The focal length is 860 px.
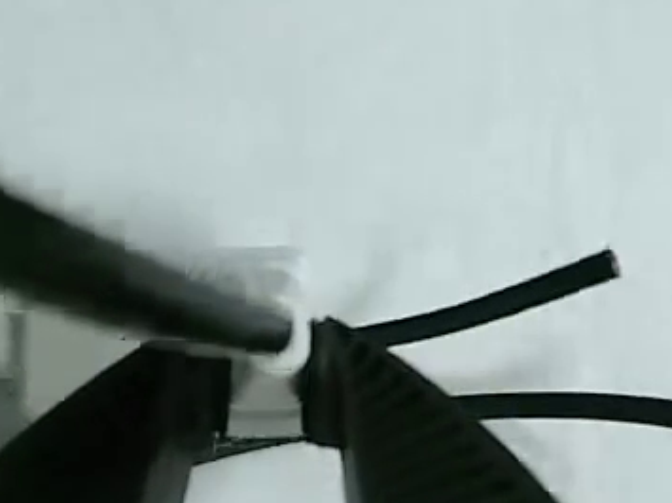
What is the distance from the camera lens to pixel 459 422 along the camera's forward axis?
107mm

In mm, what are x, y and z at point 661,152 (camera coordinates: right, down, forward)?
(78, -24, 215)

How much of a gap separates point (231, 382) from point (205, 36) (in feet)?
0.353

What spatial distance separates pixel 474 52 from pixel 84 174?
100 mm

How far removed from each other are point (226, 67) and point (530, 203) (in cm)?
8.0

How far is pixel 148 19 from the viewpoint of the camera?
0.205 metres

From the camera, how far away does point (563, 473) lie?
0.637 ft

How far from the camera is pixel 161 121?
19.9 centimetres

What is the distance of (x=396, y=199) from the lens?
0.665ft

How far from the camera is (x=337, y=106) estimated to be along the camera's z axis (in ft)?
0.675

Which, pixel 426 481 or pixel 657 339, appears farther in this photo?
pixel 657 339

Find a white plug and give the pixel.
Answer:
[254, 277]

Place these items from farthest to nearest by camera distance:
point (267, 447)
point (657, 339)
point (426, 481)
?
point (657, 339)
point (267, 447)
point (426, 481)

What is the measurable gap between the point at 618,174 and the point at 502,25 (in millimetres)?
46

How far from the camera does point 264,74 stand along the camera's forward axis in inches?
8.09

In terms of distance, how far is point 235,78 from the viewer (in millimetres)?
204

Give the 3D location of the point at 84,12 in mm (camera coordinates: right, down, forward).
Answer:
(-61, -58, 203)

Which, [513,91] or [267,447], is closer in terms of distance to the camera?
[267,447]
